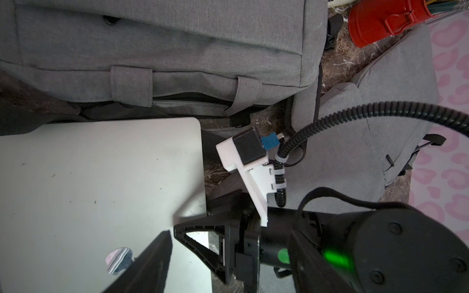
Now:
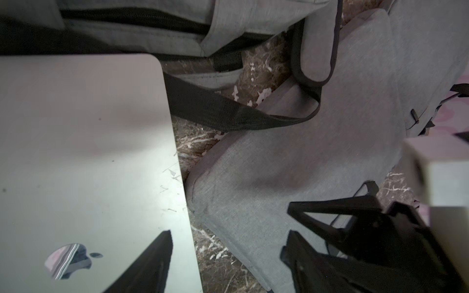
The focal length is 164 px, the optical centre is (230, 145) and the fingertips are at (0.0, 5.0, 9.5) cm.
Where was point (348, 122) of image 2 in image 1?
[330, 164]
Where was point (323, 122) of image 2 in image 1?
[309, 163]
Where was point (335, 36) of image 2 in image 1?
[316, 104]
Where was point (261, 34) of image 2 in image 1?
[264, 105]
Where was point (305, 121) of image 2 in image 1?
[295, 163]
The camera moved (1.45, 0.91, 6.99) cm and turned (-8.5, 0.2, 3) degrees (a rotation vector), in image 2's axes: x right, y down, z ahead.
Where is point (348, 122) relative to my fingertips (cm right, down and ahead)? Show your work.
Match in image 1: (330, 164)
Lens distortion: small
Corrected for the turn = (330, 164) rotated by (8.5, -0.2, -3) degrees = (329, 134)
Parallax in x = 329 - 348 = -19 px
Pixels from centre = 329 - 230 = 99 px
Depth = (focal length * move right - pixels from centre * move ahead) / parallax = (164 * 1.45 - 99 * 6.99) / (-19) = (237.8 - 692.01) / (-19) = -454.21 / (-19) = 23.9 cm
Right of the camera: about 17.2 cm
Down from the camera: about -3.2 cm
From the fingertips = (right, down, depth) - fingertips = (17.2, -3.2, 23.9) - (0.0, 5.0, 9.5) = (17.2, -8.2, 14.4) cm
Between the fingers? no
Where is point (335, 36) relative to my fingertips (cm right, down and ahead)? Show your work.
Match in image 1: (316, 104)
Lens distortion: small, but non-square pixels can throw off triangulation
Depth: about 20.1 cm
Right of the camera: about 12.8 cm
Down from the camera: about -12.5 cm
From the fingertips = (right, down, depth) - fingertips = (12.8, -12.5, 20.1) - (0.0, 5.0, 9.5) = (12.8, -17.5, 10.6) cm
Between the fingers? no
